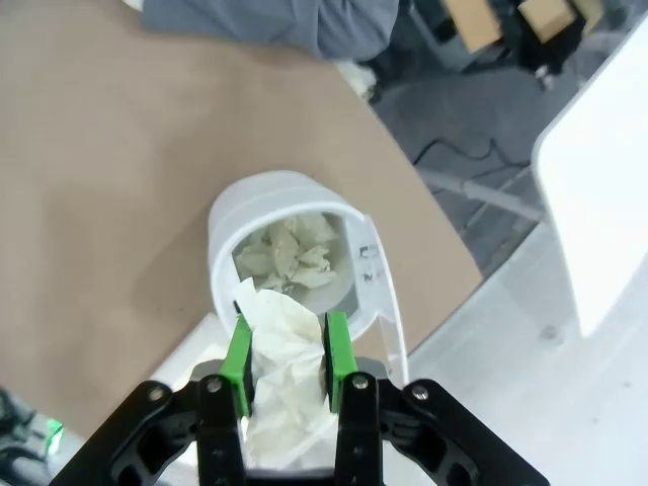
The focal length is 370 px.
The distance between the lens and the crumpled paper wad seen at (x=280, y=348) is 129 mm.
Between the crumpled paper wad seen at (x=280, y=348) and the spot at (x=309, y=293), the distance is 256 mm.
The scene depth at the spot at (x=490, y=405) is 1288 mm.
In this photo, of the spot at (x=616, y=423) and the spot at (x=470, y=178), the more distant one is the spot at (x=470, y=178).
